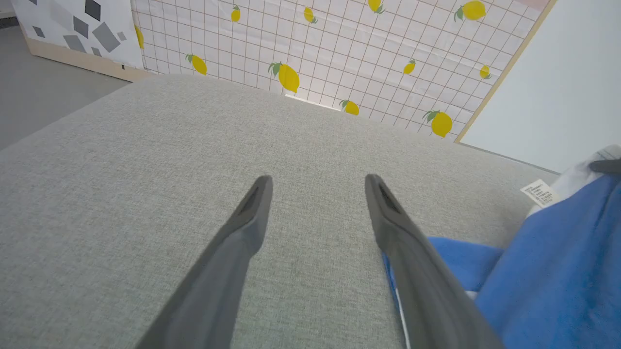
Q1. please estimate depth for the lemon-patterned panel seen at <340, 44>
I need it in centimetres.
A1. 76.3 centimetres

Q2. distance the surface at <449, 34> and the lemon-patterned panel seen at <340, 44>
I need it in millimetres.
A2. 326 millimetres

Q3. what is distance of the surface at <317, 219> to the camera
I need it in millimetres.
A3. 197 millimetres

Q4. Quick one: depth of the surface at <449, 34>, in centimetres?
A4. 69.9 centimetres

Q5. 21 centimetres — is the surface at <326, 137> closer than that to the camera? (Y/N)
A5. N

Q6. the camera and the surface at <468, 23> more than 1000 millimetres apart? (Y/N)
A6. N

